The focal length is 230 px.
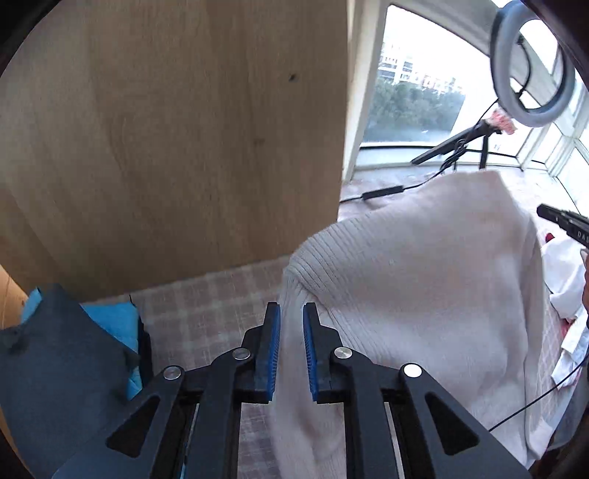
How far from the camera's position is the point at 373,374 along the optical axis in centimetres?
6.2

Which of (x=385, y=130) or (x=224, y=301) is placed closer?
(x=224, y=301)

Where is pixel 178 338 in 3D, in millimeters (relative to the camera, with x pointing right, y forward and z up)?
(-143, 245, -112)

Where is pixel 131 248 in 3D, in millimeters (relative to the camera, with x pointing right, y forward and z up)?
(-208, 243, 1)

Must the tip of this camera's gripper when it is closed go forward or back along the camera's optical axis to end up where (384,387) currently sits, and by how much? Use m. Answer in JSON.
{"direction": "back", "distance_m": 0.071}

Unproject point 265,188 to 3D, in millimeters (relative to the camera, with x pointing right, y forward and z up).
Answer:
(-29, 245, 68)

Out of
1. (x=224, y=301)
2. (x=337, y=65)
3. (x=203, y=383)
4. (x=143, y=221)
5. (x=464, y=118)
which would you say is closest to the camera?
(x=203, y=383)

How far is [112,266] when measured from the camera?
0.832 ft

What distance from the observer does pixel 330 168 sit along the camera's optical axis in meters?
0.249

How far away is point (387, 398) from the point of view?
0.060 m

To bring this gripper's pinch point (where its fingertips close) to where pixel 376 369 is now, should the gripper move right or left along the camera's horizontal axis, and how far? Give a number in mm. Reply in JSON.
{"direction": "right", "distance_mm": 30}

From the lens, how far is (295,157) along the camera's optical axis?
22.7 cm

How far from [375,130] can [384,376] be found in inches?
17.65

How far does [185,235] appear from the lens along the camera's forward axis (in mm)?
257

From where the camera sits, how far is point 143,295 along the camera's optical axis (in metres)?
0.271

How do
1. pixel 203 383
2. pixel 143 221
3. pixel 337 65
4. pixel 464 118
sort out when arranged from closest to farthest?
pixel 203 383
pixel 337 65
pixel 143 221
pixel 464 118

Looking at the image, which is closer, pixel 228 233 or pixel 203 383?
pixel 203 383

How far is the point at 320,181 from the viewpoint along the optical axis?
0.260 metres

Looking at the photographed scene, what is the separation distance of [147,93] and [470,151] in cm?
79.1

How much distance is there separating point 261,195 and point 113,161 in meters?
0.170

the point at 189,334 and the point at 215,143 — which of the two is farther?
the point at 189,334

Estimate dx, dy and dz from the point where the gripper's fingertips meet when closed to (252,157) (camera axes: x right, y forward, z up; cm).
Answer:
(-3.8, 8.2, 12.7)

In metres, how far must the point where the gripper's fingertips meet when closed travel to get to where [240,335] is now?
0.152

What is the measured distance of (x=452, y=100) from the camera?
1.084ft

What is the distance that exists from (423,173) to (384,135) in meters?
0.123

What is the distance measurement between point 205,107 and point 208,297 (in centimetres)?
22.2
